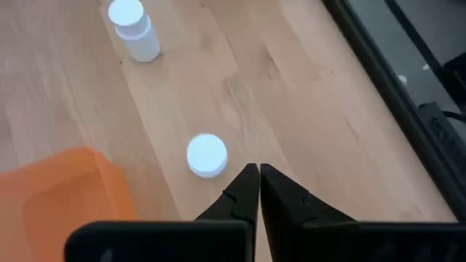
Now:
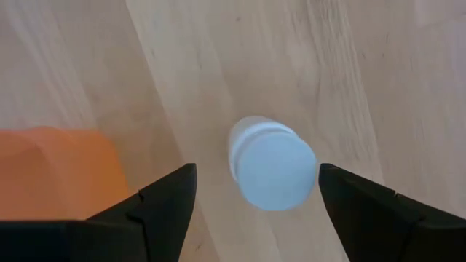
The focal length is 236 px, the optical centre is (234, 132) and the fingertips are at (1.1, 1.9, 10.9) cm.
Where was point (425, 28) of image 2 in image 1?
[294, 90]
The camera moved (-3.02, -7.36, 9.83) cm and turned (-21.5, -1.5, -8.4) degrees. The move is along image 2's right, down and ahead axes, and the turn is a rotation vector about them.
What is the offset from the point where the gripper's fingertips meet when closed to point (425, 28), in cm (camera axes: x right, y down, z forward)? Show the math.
Match in image 1: (294, 90)
Lens distortion: small
Corrected for the turn = (294, 90) rotated by (21.5, 1.5, 8.4) degrees = (324, -1)
Shift in x = 324 - 425 = -101 px
Pixels from centre = 324 - 234 = 90 px
Depth = (focal length * move right - pixels from centre * move ahead) / shift = (236 * (-3.02) - 90 * 9.83) / (-101) = (-712.72 - 884.7) / (-101) = -1597.42 / (-101) = 15.8 cm
Right of the camera: about 13.0 cm
Down from the camera: about -7.1 cm
From the fingertips = (right, down, depth) - fingertips = (13.0, -7.1, 15.8) - (1.1, 1.9, 10.9) = (11.9, -9.0, 4.9) cm
Between the fingers? no
